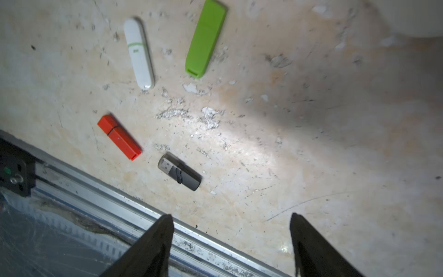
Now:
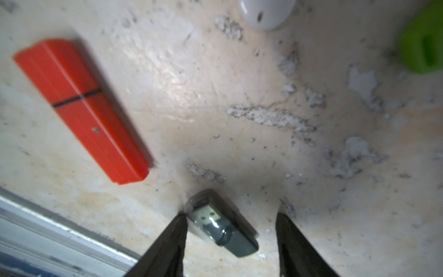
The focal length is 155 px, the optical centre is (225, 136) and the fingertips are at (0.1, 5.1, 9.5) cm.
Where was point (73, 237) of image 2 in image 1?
[127, 202]
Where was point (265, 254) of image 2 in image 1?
[213, 191]
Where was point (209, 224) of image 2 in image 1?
[170, 171]
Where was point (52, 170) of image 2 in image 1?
[113, 165]
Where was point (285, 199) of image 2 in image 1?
[199, 148]
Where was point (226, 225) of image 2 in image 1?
[175, 168]
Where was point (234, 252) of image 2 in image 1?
[190, 187]
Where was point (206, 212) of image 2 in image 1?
[165, 163]
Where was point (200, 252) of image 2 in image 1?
[181, 198]
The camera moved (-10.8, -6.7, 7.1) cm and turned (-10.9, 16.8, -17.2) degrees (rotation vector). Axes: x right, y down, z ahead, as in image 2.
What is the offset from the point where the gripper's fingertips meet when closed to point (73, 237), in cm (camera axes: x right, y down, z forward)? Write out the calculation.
In image 1: (127, 202)
Lens distortion: small
With the camera's turn undone = (127, 202) rotated by (10.9, -16.8, 17.2) degrees = (38, 137)
Disparity in y = 137 - 237 = -100 px
Pixels from centre = 137 - 136 = 1 px
Depth = (focal length * move down - pixels from centre * move ahead) / disparity = (155 * (-6.7) - 1 * 7.1) / (-100) = (-1038.5 - 7.1) / (-100) = -1045.6 / (-100) = 10.5 cm
Right of the camera ≈ -10.3 cm
Down from the camera ≈ 6.4 cm
From the fingertips = (right, down, depth) - fingertips = (-10.3, 6.4, 10.5) - (0.1, 5.1, 9.5) = (-10.4, 1.3, 1.0) cm
Between the fingers? no
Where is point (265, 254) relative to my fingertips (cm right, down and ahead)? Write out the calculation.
In image 1: (213, 191)
Lens distortion: small
With the camera's turn undone = (213, 191) rotated by (10.9, -16.8, 17.2) degrees = (155, 150)
Disparity in x = 155 - 265 = -110 px
Pixels from centre = 155 - 225 = -70 px
Depth = (focal length * move right - pixels from centre * move ahead) / disparity = (155 * (-10.8) - (-70) * 7.1) / (-110) = (-1674 - (-497)) / (-110) = -1177 / (-110) = 10.7 cm
Right of the camera ≈ 2.7 cm
Down from the camera ≈ 7.7 cm
From the fingertips = (right, down, depth) - fingertips = (2.7, 7.7, 10.7) - (0.1, 5.1, 9.5) = (2.6, 2.6, 1.2) cm
Between the fingers? no
